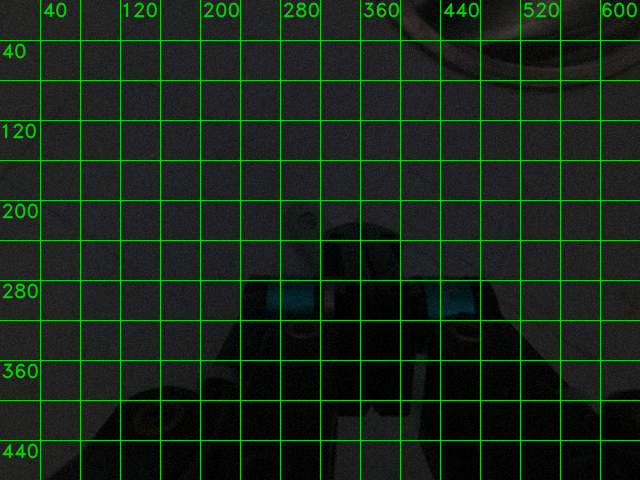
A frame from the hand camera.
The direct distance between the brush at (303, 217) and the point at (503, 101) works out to 3.8 inches.
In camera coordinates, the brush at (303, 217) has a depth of 6.5 inches.
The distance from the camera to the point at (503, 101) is 7.1 inches.
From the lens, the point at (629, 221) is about 6.6 inches away.
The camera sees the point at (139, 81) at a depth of 7.0 inches.
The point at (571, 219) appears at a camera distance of 6.6 inches.
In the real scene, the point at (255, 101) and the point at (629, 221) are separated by 6.1 inches, point to point.
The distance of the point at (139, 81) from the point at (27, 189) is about 2.4 inches.
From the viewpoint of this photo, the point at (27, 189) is 6.4 inches away.
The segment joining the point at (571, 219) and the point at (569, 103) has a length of 2.0 inches.
